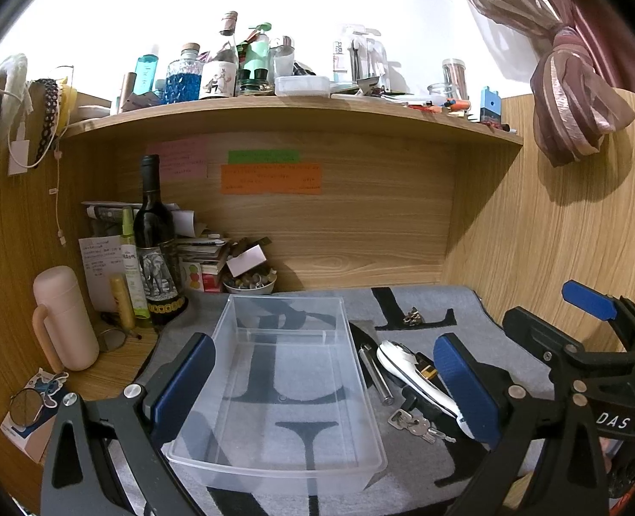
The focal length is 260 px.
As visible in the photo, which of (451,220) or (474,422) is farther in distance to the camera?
(451,220)

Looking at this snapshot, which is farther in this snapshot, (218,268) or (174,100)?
(218,268)

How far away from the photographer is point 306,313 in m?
0.374

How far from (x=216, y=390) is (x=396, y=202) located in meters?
0.499

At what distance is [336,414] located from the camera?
0.260 metres

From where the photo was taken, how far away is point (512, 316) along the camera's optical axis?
113 mm

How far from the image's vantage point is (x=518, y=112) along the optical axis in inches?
12.15

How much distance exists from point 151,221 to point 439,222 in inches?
23.40

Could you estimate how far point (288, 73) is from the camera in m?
0.356

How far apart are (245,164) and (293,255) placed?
21.8 cm

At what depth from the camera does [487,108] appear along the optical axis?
1.147ft

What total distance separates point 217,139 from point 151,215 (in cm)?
22.7

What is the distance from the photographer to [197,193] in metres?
0.498

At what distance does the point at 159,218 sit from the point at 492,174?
594mm

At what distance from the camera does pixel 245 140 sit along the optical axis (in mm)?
477

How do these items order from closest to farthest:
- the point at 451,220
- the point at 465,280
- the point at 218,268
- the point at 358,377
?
the point at 358,377 < the point at 218,268 < the point at 465,280 < the point at 451,220

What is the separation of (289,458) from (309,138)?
524 millimetres

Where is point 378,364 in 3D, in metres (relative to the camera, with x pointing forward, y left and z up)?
(0.331, -0.082, -0.145)

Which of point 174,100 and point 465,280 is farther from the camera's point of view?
point 465,280

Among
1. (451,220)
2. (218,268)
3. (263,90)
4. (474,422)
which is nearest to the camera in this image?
(474,422)

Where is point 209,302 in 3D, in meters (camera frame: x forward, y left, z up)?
(0.438, 0.194, -0.079)

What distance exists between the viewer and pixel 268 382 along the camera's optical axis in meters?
0.302

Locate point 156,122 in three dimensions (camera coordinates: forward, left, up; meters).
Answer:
(0.289, 0.233, 0.195)
